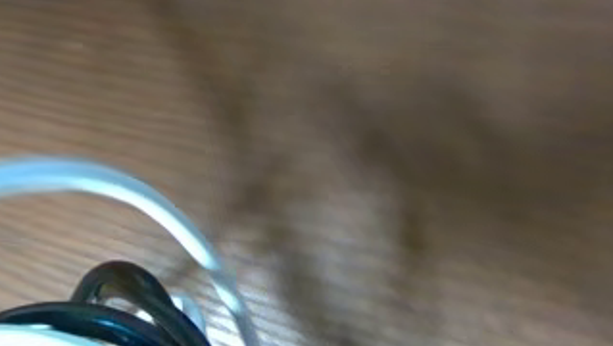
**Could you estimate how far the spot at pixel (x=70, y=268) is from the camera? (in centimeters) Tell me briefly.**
Relative to the camera, the spot at pixel (x=70, y=268) sits at a depth of 18 cm.

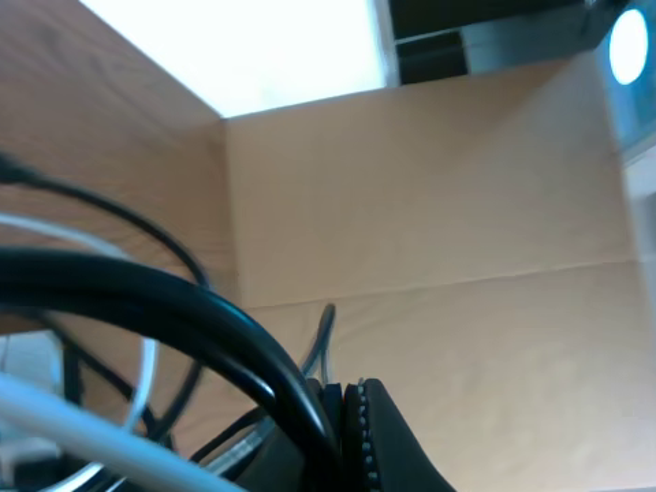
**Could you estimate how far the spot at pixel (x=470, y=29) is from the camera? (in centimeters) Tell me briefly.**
Relative to the camera, the spot at pixel (x=470, y=29) sits at a depth of 88 cm.

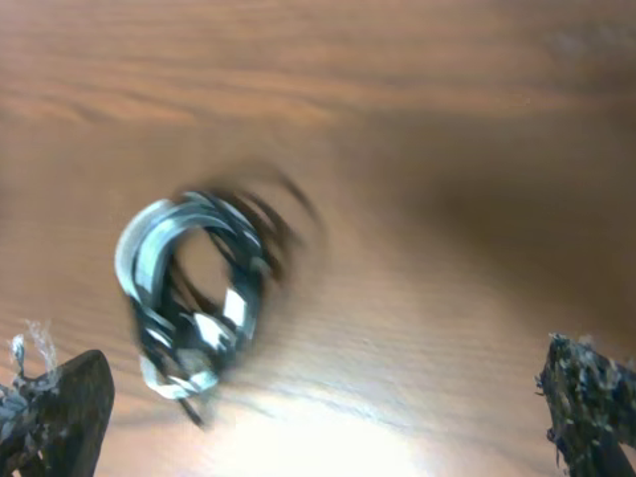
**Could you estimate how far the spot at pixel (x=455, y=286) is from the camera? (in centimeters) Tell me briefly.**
Relative to the camera, the spot at pixel (x=455, y=286) sits at a depth of 22 cm.

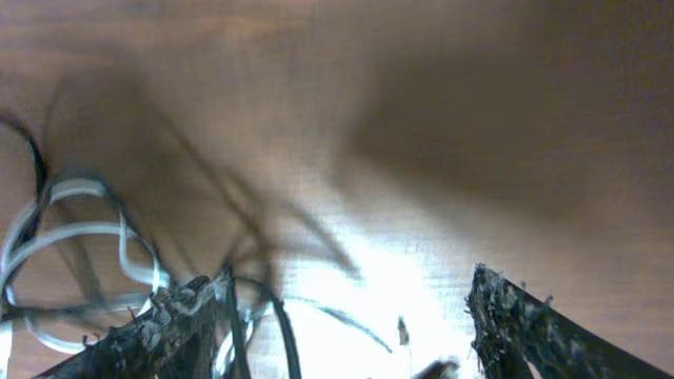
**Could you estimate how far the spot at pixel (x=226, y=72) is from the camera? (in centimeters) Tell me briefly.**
Relative to the camera, the spot at pixel (x=226, y=72) sits at a depth of 16 cm.

